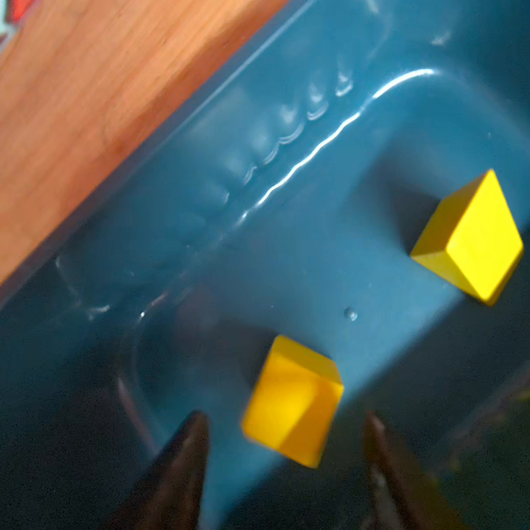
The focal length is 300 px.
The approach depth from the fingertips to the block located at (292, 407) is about one centimetre.
